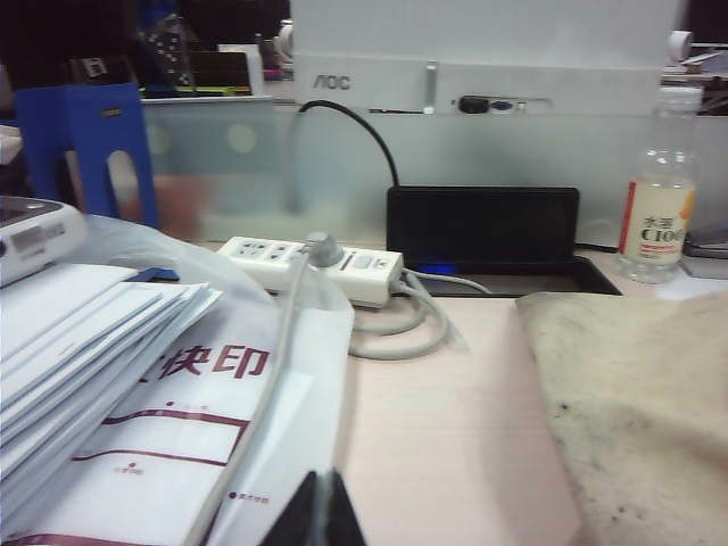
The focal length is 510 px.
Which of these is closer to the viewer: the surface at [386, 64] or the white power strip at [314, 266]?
Checking the surface at [386, 64] against the white power strip at [314, 266], the one with less depth is the white power strip at [314, 266].
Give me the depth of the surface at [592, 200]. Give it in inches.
In camera coordinates, the surface at [592, 200] has a depth of 26.5 inches.
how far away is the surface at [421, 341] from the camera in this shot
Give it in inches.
Looking through the camera, the surface at [421, 341] is about 18.5 inches away.
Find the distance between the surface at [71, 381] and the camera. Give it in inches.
The depth of the surface at [71, 381] is 11.7 inches.
